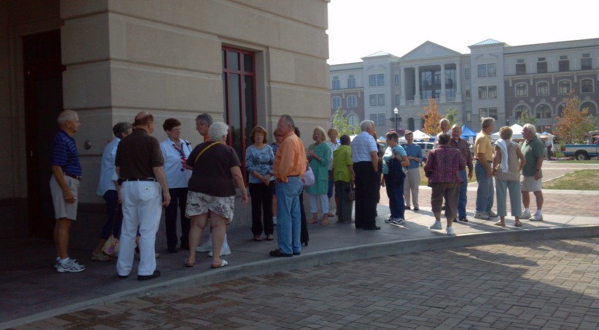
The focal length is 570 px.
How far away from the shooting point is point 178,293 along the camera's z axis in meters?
6.45

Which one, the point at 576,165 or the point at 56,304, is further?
the point at 576,165

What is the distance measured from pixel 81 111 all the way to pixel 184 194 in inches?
75.6

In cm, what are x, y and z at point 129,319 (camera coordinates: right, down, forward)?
(-162, 147, 546)

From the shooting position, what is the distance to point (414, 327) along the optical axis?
17.2 feet

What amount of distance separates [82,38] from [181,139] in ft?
6.60

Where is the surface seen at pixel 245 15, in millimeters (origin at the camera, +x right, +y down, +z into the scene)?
(-1016, -2815, 10781)

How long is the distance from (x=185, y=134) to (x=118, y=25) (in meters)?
2.05

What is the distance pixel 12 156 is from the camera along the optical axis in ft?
31.3

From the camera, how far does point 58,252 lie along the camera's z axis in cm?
707

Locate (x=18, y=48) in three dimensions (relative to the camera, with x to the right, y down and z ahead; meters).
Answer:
(-4.67, -1.94, 9.51)

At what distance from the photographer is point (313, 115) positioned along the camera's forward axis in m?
12.8

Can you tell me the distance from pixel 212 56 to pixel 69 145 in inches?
143

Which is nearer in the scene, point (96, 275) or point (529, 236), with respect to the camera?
point (96, 275)

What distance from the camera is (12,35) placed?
9484mm

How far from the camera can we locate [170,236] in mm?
8391

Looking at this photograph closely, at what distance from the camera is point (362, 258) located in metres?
8.63

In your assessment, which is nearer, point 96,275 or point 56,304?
point 56,304

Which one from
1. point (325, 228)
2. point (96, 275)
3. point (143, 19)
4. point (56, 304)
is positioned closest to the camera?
point (56, 304)

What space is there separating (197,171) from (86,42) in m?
2.77

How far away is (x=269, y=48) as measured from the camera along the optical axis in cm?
1141

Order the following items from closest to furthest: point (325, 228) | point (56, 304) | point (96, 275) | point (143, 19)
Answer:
point (56, 304), point (96, 275), point (143, 19), point (325, 228)

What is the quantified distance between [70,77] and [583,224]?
9.28 metres
